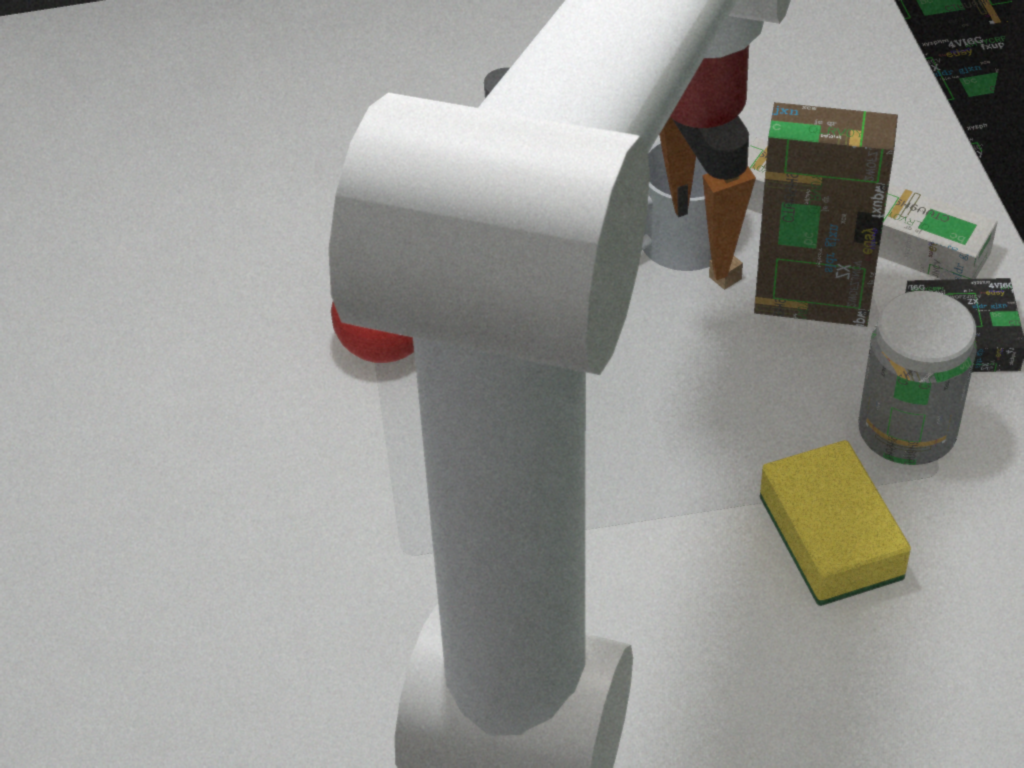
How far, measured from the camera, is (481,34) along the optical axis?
1661mm

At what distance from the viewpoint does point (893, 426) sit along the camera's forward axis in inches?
50.70

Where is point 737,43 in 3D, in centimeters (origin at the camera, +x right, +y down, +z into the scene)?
(13.6, -20.6, 110.4)

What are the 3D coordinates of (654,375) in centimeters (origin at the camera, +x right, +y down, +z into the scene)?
(10.8, -0.6, 138.7)

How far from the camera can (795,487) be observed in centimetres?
126.5

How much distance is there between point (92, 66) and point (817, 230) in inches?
27.72

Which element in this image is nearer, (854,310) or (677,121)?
(677,121)

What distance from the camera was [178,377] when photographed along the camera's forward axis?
1.408m

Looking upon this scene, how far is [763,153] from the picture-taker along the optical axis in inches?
58.55

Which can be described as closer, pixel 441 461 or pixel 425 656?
pixel 441 461

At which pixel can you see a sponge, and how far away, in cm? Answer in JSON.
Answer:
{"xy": [834, 522], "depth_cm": 124.4}

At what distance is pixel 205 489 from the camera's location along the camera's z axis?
133.6cm

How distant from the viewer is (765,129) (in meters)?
1.560

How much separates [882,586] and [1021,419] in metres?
0.189

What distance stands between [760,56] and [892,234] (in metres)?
0.270

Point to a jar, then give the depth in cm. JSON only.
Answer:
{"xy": [917, 377], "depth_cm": 124.4}

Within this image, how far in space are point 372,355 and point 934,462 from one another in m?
0.421

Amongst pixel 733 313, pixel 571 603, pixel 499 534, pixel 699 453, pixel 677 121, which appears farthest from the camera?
pixel 733 313

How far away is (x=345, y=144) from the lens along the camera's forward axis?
157.2 centimetres
